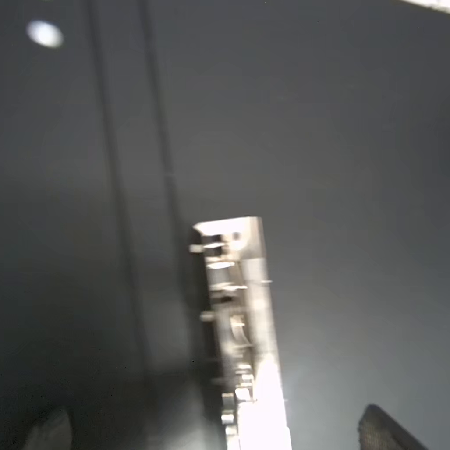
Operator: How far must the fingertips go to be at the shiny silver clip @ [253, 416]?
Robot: About 3.8cm.
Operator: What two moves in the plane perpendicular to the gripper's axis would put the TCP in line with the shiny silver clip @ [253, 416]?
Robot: 1.8cm to the right and 2.6cm down.
